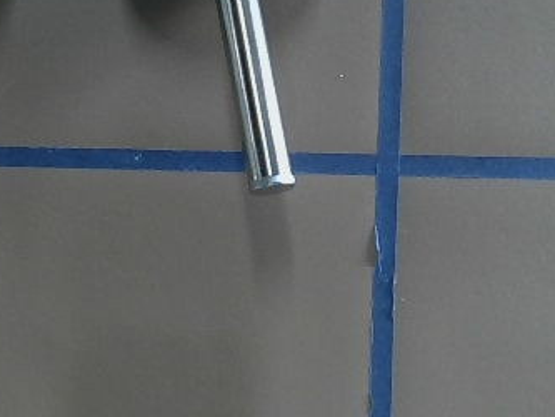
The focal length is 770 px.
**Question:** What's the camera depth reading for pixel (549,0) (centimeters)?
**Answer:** 36.1 cm.

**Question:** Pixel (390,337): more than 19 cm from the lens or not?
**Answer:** Yes.

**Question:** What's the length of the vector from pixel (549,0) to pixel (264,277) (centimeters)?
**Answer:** 18.1 cm.

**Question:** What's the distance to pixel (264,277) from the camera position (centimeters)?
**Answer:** 36.0 cm.

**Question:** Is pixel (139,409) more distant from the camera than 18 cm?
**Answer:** Yes.

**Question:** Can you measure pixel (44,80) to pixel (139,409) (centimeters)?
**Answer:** 16.4 cm.

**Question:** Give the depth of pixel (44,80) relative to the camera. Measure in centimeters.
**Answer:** 36.8 cm.

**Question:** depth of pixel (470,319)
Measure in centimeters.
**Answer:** 35.5 cm.

